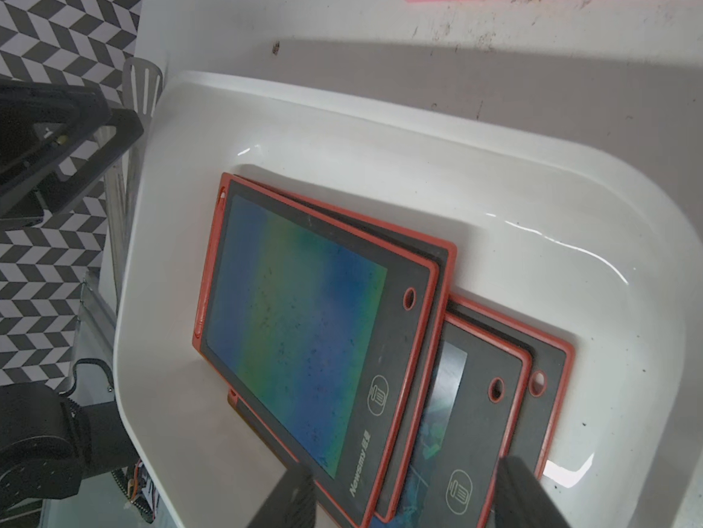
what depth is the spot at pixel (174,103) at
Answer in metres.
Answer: 0.270
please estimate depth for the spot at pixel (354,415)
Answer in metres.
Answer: 0.231
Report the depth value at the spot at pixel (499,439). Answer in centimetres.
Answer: 18.2
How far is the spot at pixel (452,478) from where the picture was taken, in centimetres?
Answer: 19.7
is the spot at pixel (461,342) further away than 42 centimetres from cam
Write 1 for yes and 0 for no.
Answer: 0
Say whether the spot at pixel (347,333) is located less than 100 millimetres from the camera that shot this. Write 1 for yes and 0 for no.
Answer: 0
